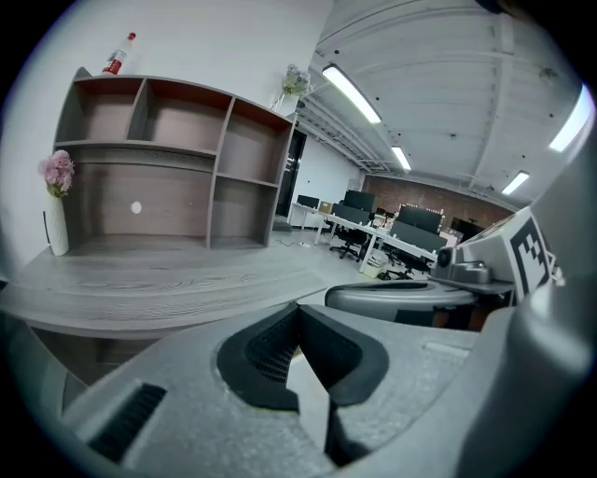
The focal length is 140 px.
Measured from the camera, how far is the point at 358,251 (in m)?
3.271

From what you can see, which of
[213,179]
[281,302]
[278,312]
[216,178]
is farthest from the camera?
[216,178]

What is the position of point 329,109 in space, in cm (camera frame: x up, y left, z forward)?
(248.5, -60.3, 221.3)

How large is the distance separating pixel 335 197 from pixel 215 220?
445.8cm

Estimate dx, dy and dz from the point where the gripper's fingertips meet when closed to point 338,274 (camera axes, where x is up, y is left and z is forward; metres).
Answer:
(-0.560, -0.601, 2.013)

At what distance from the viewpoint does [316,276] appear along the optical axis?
0.489 m

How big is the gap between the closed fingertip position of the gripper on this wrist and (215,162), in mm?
488

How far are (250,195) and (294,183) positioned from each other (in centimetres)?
317.0

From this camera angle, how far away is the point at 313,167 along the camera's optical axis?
12.235 ft

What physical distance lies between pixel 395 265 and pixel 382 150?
9.975ft

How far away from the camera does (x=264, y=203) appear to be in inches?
25.34

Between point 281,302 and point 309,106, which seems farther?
point 309,106

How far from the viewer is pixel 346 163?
4.354 meters

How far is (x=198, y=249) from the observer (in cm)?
43.9

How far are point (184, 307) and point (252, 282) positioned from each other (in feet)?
0.601

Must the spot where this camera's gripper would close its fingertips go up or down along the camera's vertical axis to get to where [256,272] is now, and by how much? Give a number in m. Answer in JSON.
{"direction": "down", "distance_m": 0.063}

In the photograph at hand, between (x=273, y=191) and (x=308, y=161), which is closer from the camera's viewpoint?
(x=273, y=191)

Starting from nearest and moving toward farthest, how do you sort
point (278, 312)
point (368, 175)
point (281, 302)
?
point (278, 312) < point (281, 302) < point (368, 175)

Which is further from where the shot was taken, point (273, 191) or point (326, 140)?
point (326, 140)

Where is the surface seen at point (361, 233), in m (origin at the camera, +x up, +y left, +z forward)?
(0.023, -1.273, 2.745)

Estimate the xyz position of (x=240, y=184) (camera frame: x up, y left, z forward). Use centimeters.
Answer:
(22.4, 26.1, 57.7)

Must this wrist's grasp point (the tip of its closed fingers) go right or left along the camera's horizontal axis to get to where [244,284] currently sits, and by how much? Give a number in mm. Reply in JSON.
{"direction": "left", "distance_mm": 154}

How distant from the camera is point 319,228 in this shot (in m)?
3.065

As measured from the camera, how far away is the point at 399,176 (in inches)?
159.46

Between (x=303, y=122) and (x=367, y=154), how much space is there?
2081 millimetres

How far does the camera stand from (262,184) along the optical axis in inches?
20.64

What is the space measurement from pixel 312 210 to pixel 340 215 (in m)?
0.714
